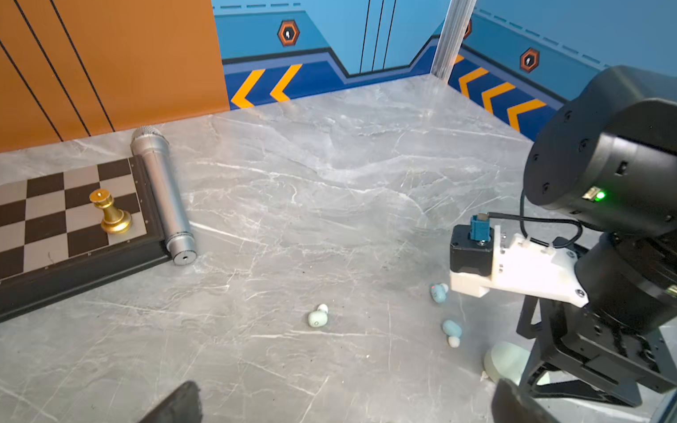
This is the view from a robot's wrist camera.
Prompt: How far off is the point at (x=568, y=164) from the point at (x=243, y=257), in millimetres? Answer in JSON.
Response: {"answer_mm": 339}

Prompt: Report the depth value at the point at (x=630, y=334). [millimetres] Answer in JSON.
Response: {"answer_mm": 188}

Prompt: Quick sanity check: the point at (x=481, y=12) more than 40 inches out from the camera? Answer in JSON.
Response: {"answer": false}

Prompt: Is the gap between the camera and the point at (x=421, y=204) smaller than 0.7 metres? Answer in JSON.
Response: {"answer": true}

